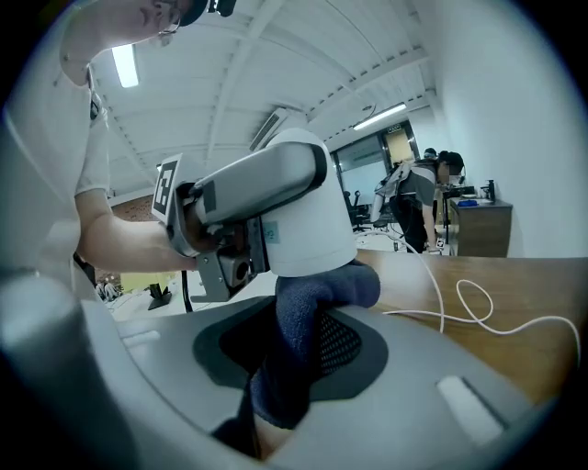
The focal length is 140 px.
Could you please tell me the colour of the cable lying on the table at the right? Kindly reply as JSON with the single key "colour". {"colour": "white"}
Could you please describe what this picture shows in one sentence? A wide-angle view shows a dark blue cloth in front of a white and grey device by a wooden table, with one person close by on the left and another bending over in the background of a white-walled room.
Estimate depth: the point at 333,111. 2.41 m.
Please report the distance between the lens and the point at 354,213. 3.37 m.
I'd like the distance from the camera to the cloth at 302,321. 0.08 m.
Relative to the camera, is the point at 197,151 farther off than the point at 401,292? Yes.
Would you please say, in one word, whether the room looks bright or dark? Bright
